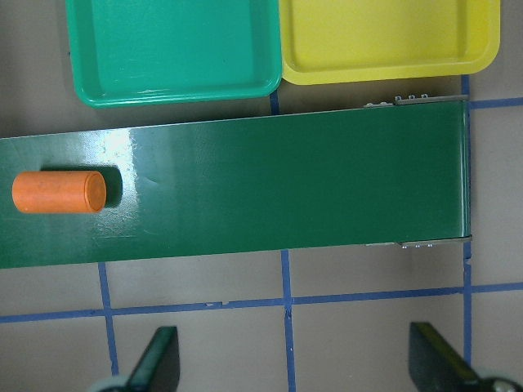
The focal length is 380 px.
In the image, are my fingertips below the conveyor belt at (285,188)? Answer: Yes.
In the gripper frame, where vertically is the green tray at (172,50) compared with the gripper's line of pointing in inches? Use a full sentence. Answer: In the eye-in-hand camera, the up/down gap between the gripper's aim and the green tray at (172,50) is 8.0 inches up.
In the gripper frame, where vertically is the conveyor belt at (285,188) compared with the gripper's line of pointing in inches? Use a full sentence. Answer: In the eye-in-hand camera, the up/down gap between the gripper's aim and the conveyor belt at (285,188) is 1.5 inches up.
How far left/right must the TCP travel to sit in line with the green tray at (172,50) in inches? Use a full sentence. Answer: The side offset from the fingertips to the green tray at (172,50) works out to 4.9 inches left.
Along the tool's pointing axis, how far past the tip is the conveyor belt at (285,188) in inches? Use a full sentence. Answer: For the fingertips to be even with the conveyor belt at (285,188), the arm must advance 10.5 inches.
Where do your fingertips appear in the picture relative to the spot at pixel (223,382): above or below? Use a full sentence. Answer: The fingertips appear above the spot at pixel (223,382) in the picture.
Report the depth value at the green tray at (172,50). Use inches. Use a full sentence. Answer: In camera coordinates, the green tray at (172,50) has a depth of 18.4 inches.
